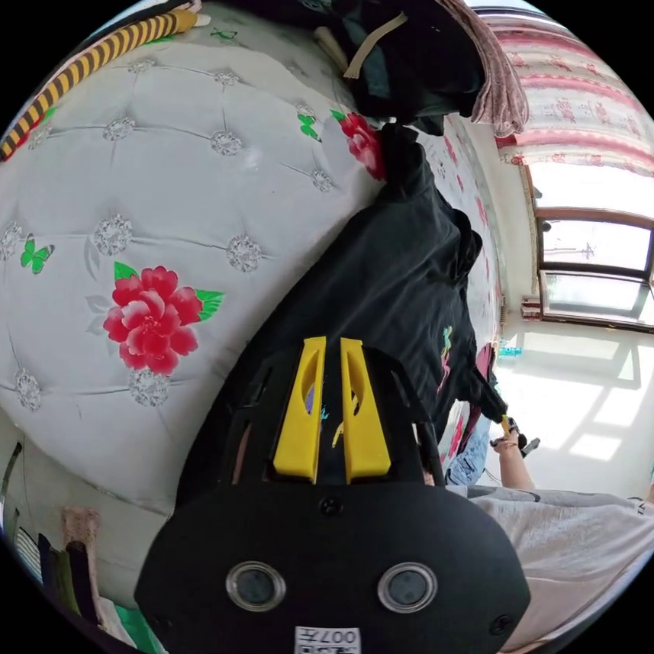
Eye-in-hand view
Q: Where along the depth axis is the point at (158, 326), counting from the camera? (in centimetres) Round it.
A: Roughly 13 centimetres.
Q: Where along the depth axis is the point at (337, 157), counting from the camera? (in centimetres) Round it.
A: Roughly 23 centimetres.
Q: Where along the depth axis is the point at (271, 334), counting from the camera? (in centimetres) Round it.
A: Roughly 18 centimetres.
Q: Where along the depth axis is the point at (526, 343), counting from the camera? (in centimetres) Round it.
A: Roughly 147 centimetres.
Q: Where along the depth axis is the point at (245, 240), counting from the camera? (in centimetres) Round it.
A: Roughly 17 centimetres.
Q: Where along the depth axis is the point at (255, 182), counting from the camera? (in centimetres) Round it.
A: Roughly 17 centimetres.
